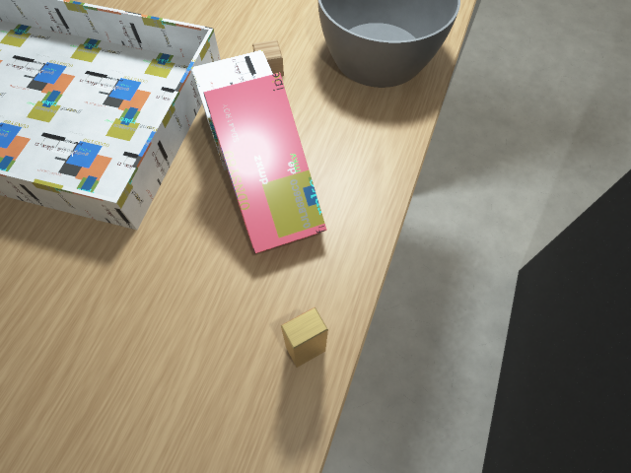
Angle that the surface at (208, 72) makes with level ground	0°
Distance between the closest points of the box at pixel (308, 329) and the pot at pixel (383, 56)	280 millimeters
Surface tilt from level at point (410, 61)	78°
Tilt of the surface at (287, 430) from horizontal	0°
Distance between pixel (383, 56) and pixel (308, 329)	300 millimeters
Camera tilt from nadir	27°
